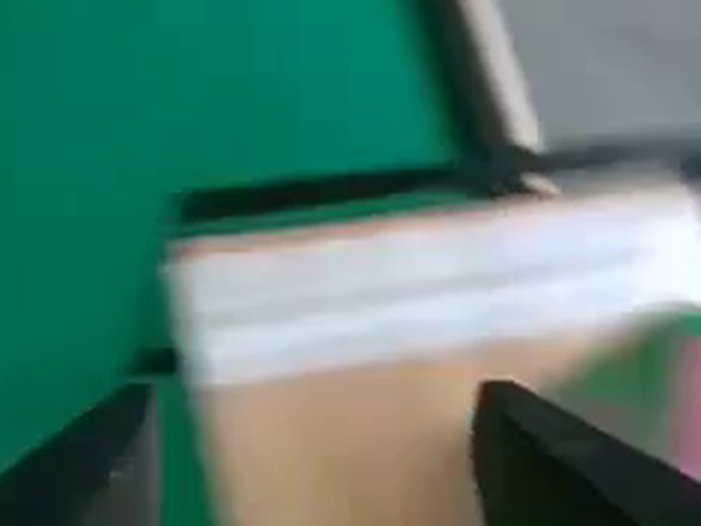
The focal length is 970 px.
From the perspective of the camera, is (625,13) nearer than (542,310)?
No

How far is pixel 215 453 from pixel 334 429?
0.125ft

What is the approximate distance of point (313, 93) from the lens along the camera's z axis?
20.47 inches

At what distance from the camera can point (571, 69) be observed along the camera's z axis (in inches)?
66.44

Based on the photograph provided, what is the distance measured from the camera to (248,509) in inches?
11.26

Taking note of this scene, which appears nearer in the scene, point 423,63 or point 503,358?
point 503,358

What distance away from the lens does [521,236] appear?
346mm

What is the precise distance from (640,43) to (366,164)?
4.529 ft

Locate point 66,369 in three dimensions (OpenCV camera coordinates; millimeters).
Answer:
(-130, 49, 429)

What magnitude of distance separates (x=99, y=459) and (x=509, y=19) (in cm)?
169.3

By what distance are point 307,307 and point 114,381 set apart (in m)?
0.157

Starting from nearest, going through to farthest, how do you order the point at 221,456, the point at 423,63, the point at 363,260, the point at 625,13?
the point at 221,456, the point at 363,260, the point at 423,63, the point at 625,13

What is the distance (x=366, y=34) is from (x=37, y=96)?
0.608ft

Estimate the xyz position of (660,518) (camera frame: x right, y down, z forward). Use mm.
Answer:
(23, 19, 76)

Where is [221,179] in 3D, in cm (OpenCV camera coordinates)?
(-6.6, -4.2, 48.6)

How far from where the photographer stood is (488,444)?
104 millimetres

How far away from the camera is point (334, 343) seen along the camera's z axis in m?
0.312

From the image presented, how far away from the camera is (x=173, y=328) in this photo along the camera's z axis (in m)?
0.450

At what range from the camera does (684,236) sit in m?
0.366

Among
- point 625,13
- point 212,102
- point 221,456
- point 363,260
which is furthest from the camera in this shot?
point 625,13

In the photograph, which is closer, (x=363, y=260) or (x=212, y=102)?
(x=363, y=260)

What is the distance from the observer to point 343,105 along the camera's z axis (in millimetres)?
522

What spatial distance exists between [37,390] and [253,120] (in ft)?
0.588
